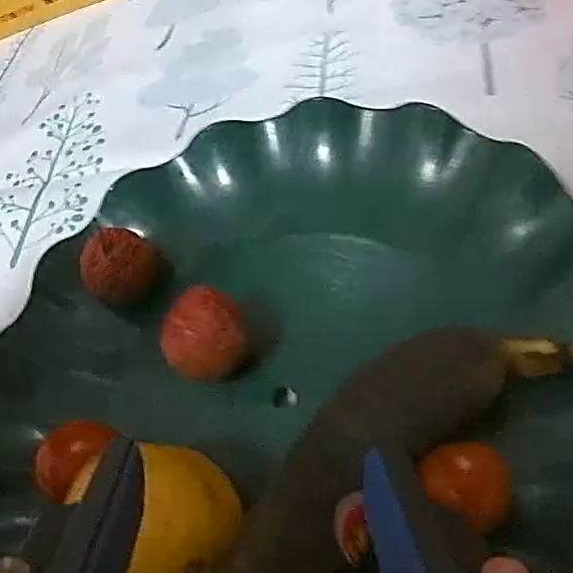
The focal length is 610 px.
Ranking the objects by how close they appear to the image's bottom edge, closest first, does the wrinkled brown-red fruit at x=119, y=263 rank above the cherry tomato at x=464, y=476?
no
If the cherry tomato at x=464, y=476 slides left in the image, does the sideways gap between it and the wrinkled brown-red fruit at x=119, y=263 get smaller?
yes
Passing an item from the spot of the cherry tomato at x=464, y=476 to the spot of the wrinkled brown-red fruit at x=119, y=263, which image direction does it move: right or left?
left
